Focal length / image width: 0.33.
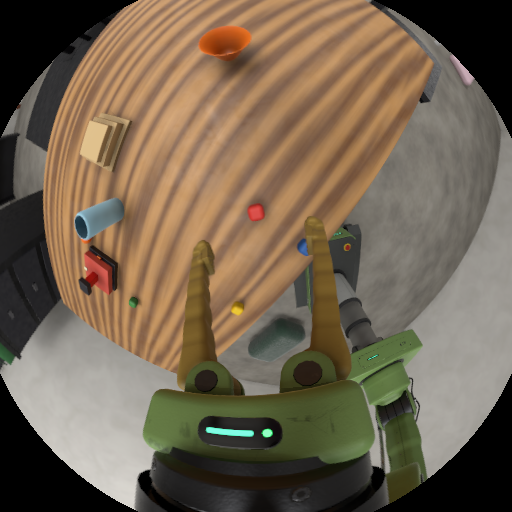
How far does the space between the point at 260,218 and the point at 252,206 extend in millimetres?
23

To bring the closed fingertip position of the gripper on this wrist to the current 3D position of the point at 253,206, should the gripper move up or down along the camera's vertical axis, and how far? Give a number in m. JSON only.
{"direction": "up", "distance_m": 0.058}

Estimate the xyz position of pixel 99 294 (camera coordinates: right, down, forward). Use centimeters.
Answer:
(-53.3, 13.1, 39.4)

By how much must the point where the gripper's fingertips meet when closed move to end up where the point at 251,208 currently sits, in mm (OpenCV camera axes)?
(-9, -55, 81)

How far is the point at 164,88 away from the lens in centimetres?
15.9

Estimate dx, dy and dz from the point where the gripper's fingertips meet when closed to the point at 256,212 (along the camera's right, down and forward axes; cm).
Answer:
(-0.1, -4.9, 8.2)

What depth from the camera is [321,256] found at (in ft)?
0.336

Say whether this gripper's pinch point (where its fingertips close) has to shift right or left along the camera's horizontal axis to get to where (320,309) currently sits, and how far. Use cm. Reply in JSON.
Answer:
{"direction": "right", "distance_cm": 2.6}

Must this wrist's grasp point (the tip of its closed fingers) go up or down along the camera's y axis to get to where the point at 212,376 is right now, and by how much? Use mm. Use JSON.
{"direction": "down", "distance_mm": 61}

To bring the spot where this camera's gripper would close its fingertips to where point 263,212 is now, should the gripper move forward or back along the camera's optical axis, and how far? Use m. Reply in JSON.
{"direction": "forward", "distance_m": 0.086}

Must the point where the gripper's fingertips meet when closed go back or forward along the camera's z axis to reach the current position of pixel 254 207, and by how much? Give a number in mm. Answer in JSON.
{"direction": "forward", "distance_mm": 81}

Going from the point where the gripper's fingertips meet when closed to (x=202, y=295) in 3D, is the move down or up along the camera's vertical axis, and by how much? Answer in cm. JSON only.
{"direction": "down", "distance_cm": 4.2}

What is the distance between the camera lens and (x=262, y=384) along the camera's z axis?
246.4cm

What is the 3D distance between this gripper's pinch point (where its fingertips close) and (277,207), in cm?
12.6

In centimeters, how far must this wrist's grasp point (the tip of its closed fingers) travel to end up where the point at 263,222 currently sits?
12.4

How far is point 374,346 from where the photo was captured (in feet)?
1.451

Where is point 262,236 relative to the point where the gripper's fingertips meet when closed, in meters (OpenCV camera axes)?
(0.010, -0.017, 0.130)

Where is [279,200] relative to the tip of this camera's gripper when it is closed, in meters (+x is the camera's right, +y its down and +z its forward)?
(0.037, -0.074, 0.098)

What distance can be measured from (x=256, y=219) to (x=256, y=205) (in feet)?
0.072

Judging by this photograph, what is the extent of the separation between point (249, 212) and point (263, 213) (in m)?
0.022
